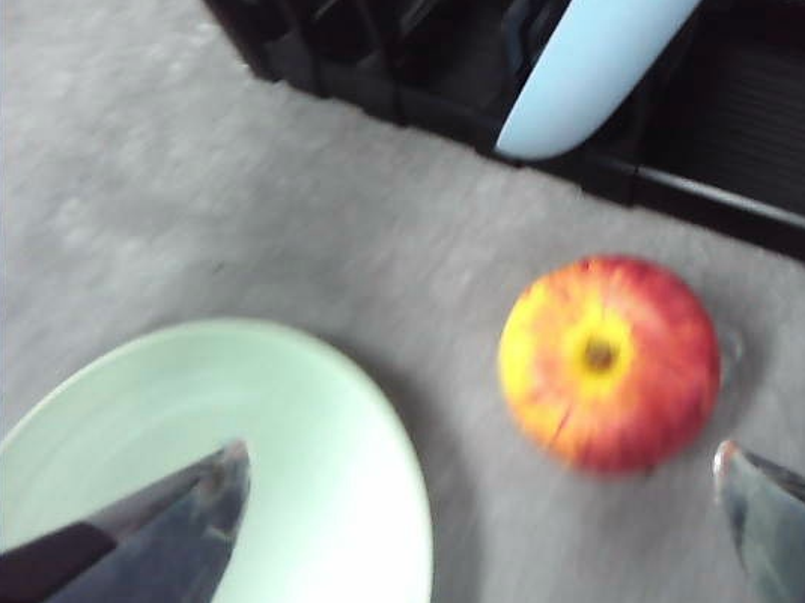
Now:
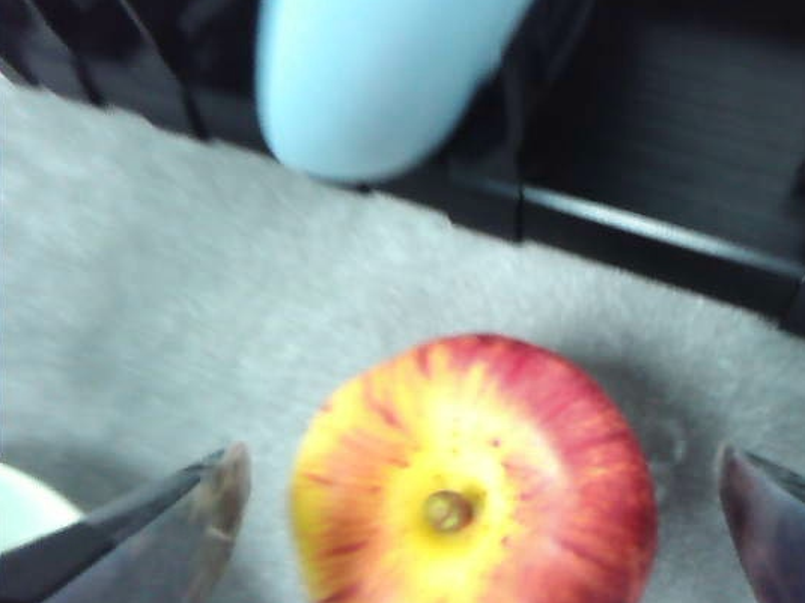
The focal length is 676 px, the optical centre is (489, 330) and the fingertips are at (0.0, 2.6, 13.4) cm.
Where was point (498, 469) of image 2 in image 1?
[629, 328]
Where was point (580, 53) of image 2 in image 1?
[683, 68]
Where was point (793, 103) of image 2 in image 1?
out of view
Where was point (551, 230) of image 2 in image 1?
[655, 198]
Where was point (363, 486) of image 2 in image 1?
[551, 335]
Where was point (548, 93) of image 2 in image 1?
[663, 95]
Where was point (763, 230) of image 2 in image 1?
out of view
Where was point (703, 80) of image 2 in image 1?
[773, 91]
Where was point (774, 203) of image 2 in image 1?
out of view
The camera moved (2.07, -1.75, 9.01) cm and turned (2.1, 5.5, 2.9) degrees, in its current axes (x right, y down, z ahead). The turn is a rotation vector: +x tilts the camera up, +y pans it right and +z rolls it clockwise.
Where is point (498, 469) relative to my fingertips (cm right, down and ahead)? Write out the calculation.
In image 1: (629, 328)
Lens distortion: small
Corrected for the turn = (629, 328) rotated by (-2.1, -5.5, -2.9) degrees = (563, 347)
Parallax in y = 347 − 469 = -122 px
Pixels from centre = 347 − 330 = 17 px
Depth = (focal length × move down − pixels from centre × move ahead) ÷ parallax = (676 × (-1.75) − 17 × 9.01) ÷ (-122) = (-1183 − 153.17) ÷ (-122) = -1336.17 ÷ (-122) = 11.0 cm
Right of the camera = (x − centre x) × depth ÷ focal length = (498 − 489) × 11.0 ÷ 676 = 0.1 cm
Down from the camera = (y − centre y) × depth ÷ focal length = (469 − 330) × 11.0 ÷ 676 = 2.3 cm
From the fingertips = (right, down, depth) − fingertips = (0.1, 2.3, 11.0) − (0.0, 2.6, 13.4) = (0.1, -0.3, -2.4) cm
Between the fingers? maybe
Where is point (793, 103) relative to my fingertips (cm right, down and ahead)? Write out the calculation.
In image 1: out of view, so can't triangulate
Depth by eye ≈ 20.6 cm
Right of the camera = (x − centre x) × depth ÷ focal length = (793 − 489) × 20.6 ÷ 676 = 9.3 cm
Down from the camera = (y − centre y) × depth ÷ focal length = (103 − 330) × 20.6 ÷ 676 = -6.9 cm
From the fingertips = (right, down, depth) − fingertips = (9.3, -6.9, 20.6) − (0.0, 2.6, 13.4) = (9.3, -9.5, 7.2) cm
Between the fingers? no
